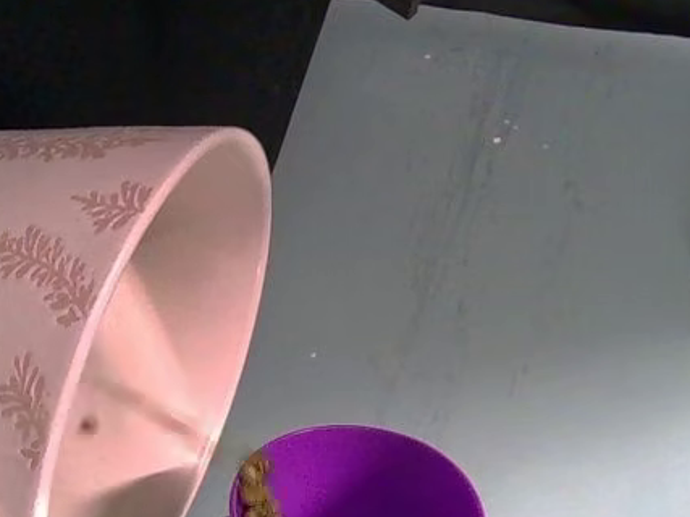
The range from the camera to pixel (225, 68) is 0.350 metres.
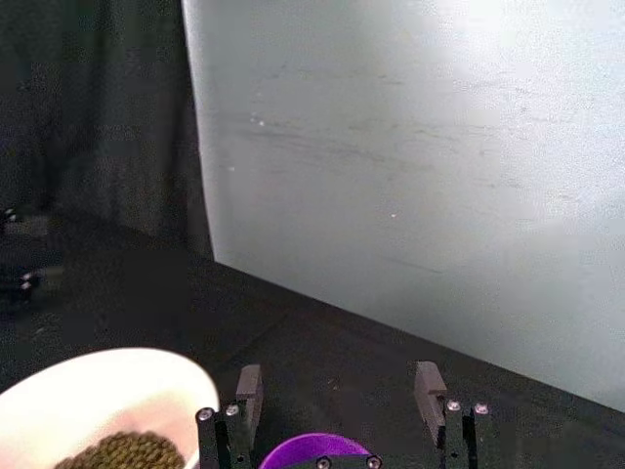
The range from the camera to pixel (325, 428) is 0.318 metres.
